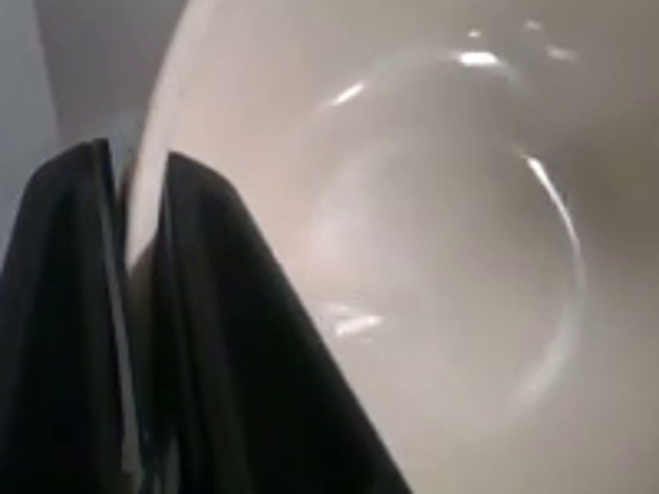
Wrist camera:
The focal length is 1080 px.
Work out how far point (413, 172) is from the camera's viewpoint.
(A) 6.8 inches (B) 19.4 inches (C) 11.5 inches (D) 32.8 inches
A
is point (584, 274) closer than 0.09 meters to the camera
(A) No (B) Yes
A
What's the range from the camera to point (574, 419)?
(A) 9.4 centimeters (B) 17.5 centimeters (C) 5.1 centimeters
B
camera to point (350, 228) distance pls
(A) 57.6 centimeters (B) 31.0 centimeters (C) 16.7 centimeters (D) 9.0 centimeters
C
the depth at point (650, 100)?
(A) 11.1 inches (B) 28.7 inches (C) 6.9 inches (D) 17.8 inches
C
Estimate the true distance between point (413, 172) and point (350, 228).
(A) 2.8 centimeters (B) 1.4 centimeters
B
